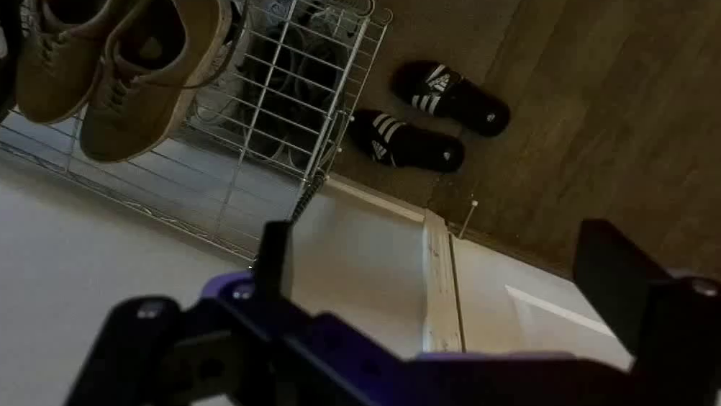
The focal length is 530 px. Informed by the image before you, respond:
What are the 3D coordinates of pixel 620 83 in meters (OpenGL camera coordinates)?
(0.522, 0.241, -1.081)

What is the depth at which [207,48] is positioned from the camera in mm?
604

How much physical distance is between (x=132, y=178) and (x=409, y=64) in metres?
0.616

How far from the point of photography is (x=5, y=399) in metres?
0.439

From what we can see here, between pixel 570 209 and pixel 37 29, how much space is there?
3.429 feet

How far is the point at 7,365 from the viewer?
0.465 m

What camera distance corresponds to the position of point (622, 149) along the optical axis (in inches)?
44.34

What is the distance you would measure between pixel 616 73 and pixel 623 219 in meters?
0.318

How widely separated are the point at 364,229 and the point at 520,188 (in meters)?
0.394

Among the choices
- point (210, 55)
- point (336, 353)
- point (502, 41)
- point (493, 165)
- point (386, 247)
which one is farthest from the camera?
point (493, 165)

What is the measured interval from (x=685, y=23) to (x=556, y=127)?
294mm

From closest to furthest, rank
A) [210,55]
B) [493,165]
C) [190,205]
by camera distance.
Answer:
[210,55] → [190,205] → [493,165]

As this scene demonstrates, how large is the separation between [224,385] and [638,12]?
3.778ft

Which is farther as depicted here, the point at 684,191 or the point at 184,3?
the point at 684,191

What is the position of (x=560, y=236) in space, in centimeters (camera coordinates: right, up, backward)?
(44.7, -7.5, -120.4)

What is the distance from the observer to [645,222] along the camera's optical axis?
117.3cm

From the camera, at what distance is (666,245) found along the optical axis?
1.184 metres

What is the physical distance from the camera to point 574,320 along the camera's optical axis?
97.2 cm

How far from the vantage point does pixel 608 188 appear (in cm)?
115.8

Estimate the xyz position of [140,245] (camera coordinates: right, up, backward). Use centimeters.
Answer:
(-28.3, -5.4, -67.0)

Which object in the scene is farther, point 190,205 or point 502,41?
point 502,41

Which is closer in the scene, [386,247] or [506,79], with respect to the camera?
[386,247]

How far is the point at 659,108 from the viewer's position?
109.0 centimetres
